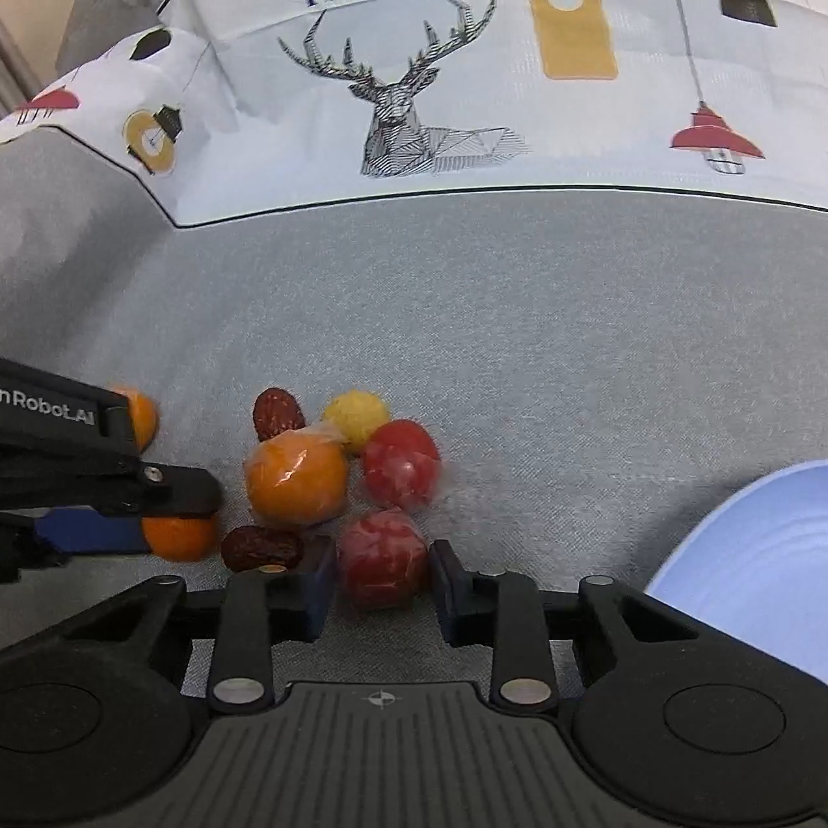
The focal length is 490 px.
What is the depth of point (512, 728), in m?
0.050
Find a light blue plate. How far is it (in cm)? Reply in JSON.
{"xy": [778, 573], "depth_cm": 12.4}
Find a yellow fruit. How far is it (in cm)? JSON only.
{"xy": [356, 414], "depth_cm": 19.1}
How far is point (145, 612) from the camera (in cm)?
7.7
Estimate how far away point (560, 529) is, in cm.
16.6
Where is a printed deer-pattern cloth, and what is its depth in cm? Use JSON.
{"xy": [453, 97], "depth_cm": 31.5}
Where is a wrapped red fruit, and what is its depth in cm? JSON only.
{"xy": [382, 568], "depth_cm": 13.5}
